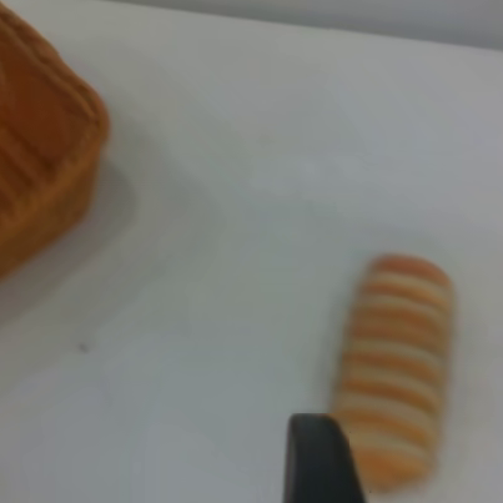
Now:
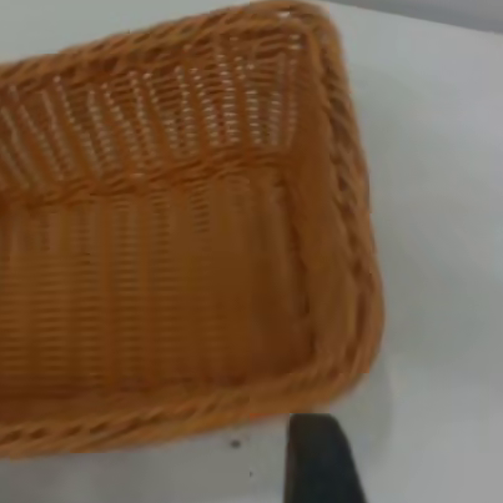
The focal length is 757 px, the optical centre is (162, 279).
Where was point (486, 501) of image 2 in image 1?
[272, 362]
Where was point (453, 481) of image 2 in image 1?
[249, 352]
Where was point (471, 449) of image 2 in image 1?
[259, 329]
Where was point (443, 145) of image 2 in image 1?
[224, 118]
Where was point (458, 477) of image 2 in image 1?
[252, 349]
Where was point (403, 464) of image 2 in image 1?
[212, 347]
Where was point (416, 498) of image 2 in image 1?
[223, 369]
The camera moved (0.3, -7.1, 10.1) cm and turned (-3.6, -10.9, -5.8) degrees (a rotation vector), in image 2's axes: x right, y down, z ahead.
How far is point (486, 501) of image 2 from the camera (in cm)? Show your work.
Match in image 1: (272, 362)
Lens distortion: small
With the camera's turn undone = (272, 362) rotated by (3.6, 10.9, 5.8) degrees = (417, 335)
Disparity in y = 335 - 501 = -166 px
Pixels from centre = 335 - 279 = 56 px
Depth = (focal length · move down - pixels from centre · move ahead) / disparity = (757 · (-7.1) - 56 · 10.1) / (-166) = (-5374.7 - 565.6) / (-166) = -5940.3 / (-166) = 35.8 cm
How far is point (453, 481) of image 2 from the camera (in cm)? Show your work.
Match in image 1: (249, 352)
Lens distortion: small
With the camera's turn undone = (249, 352) rotated by (3.6, 10.9, 5.8) degrees = (393, 322)
Disparity in y = 322 - 481 = -159 px
Pixels from centre = 322 - 279 = 43 px
Depth = (focal length · move down - pixels from centre · move ahead) / disparity = (757 · (-7.1) - 43 · 10.1) / (-159) = (-5374.7 - 434.3) / (-159) = -5809 / (-159) = 36.5 cm
